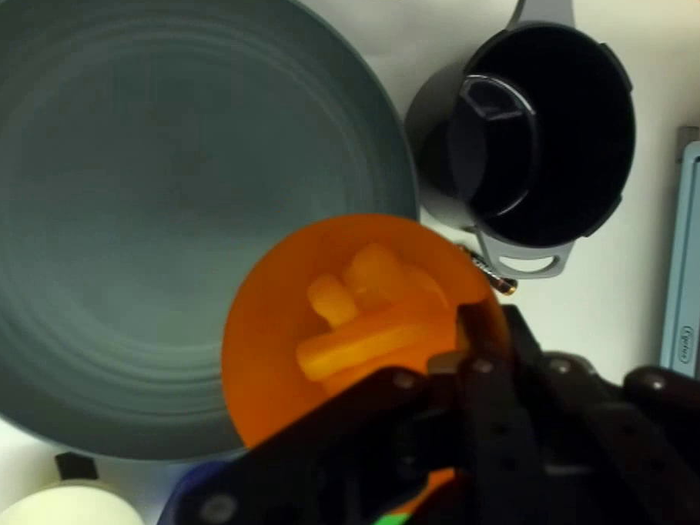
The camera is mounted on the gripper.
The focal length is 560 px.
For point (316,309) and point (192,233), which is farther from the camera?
Point (192,233), it's more distant.
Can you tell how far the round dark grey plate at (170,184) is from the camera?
That's 313mm.
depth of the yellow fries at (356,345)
I'd say 170mm.
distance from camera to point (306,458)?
Roughly 97mm from the viewpoint.
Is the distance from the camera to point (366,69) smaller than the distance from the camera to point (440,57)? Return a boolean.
true
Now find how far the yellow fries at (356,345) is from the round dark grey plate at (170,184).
My estimate is 187mm.
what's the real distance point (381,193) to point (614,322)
roughly 219mm
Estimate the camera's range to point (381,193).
342mm from the camera.
